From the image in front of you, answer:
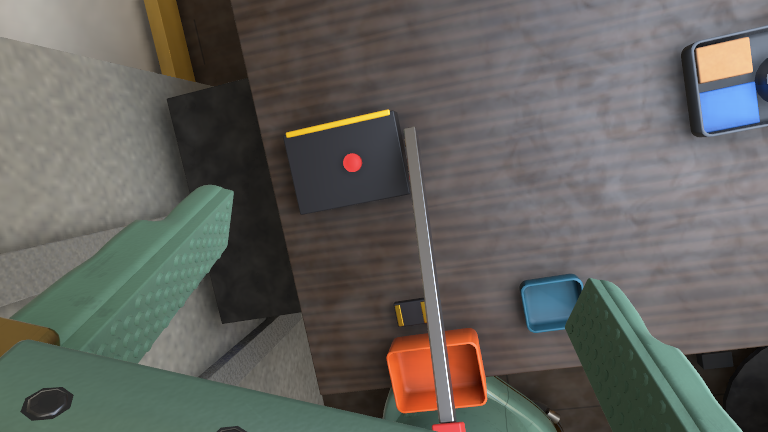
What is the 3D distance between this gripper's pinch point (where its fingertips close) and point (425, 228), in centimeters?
34.9

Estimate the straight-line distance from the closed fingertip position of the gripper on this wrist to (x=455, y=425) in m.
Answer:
0.319

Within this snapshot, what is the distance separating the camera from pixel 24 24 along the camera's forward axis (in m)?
0.960

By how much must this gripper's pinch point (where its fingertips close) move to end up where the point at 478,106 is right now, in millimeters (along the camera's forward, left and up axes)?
(421, -105, 144)

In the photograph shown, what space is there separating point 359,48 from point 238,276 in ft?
1.721

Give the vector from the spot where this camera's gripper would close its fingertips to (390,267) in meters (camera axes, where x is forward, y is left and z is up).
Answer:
(0.468, -0.001, -0.052)

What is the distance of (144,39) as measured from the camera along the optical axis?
1.327 meters

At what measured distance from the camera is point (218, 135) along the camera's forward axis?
0.890m

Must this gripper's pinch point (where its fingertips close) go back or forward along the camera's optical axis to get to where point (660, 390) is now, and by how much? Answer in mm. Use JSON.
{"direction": "back", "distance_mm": 45}

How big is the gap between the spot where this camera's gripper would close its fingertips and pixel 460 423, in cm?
32.0

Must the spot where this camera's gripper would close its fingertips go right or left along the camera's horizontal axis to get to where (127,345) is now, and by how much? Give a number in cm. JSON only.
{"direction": "left", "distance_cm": 5.7}

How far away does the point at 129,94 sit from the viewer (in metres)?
0.847

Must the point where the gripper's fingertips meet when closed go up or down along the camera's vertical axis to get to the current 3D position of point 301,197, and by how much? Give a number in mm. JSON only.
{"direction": "up", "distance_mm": 37}

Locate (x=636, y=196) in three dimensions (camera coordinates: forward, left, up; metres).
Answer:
(0.557, -0.290, 0.022)

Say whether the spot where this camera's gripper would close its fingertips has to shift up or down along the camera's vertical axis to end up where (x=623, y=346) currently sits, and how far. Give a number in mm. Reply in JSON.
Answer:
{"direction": "down", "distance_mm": 19}

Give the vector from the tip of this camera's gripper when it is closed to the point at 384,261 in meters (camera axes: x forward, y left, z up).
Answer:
(0.468, 0.006, -0.044)

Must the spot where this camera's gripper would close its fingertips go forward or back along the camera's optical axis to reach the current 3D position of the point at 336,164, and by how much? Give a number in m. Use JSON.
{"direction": "forward", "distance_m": 0.430}

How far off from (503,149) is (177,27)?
1.188 metres

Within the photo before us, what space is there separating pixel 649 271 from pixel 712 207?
3.83 inches

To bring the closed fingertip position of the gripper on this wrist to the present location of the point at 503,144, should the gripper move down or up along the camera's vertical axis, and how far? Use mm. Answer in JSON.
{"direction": "up", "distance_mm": 99}
